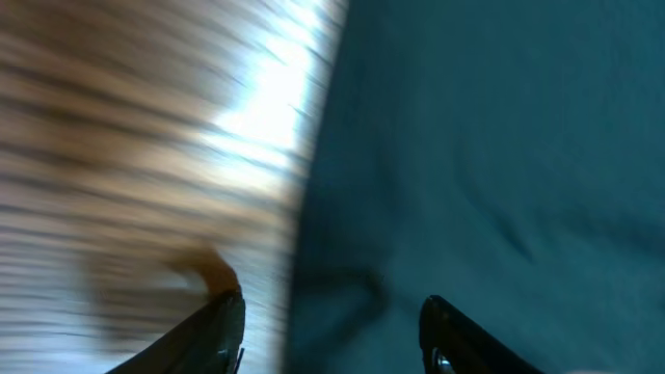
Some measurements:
quick check: the dark cloth at [485, 196] left or right of the tool tip

Right.

vertical distance from gripper axis to the dark cloth at [485, 196] (end-effector frame)?

Up 0.015 m.

how far till the fingertips are even with the dark cloth at [485, 196]

About 0.039 m.

